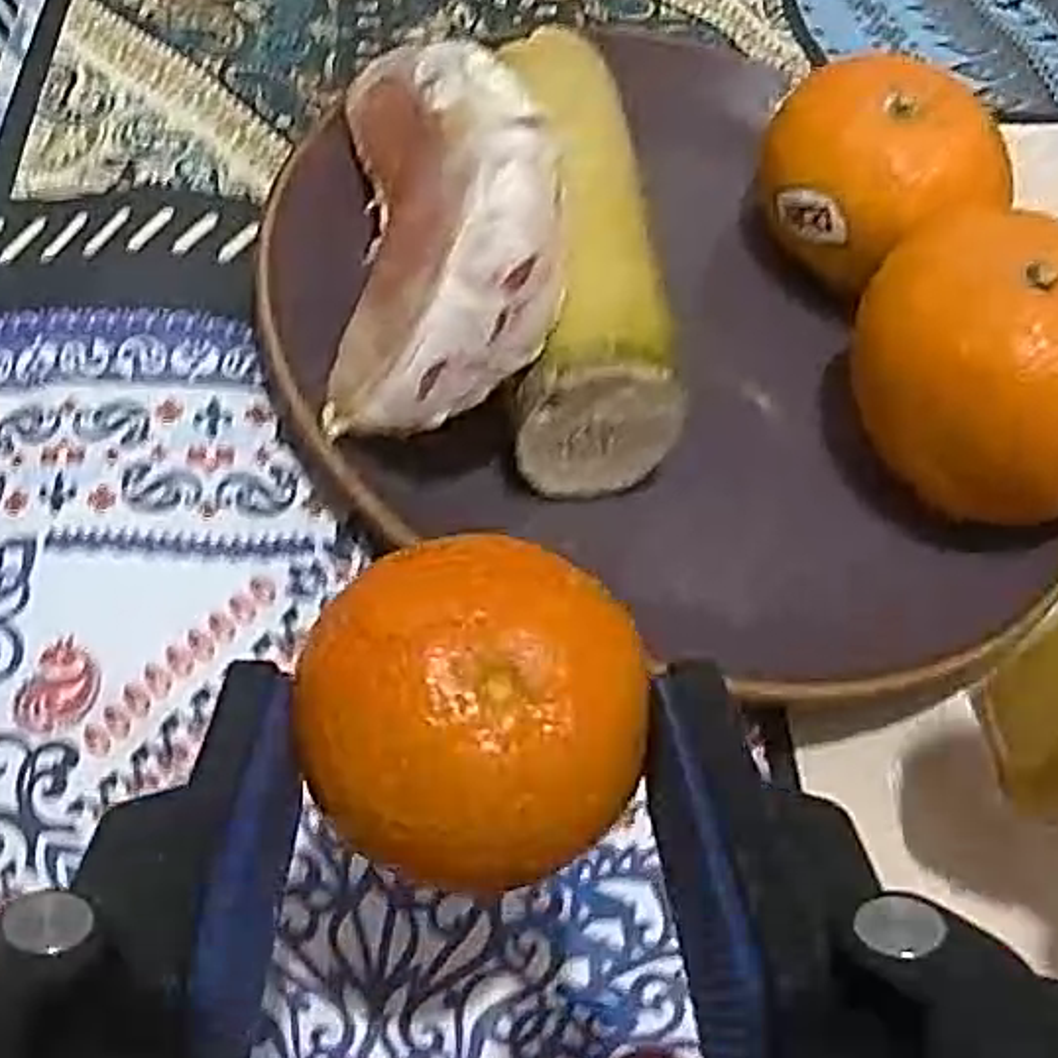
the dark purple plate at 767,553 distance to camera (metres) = 0.235
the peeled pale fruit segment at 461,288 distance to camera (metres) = 0.205
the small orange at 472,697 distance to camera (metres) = 0.109
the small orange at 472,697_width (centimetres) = 3.5
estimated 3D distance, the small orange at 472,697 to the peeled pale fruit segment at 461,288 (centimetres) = 10.6
